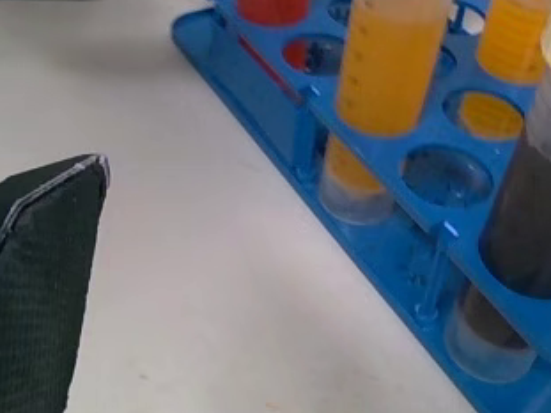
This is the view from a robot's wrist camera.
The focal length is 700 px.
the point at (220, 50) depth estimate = 28.9 cm
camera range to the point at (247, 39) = 25.5 cm
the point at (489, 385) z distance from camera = 20.6 cm
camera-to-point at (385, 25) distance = 19.0 cm
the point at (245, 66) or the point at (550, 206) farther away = The point at (245, 66)
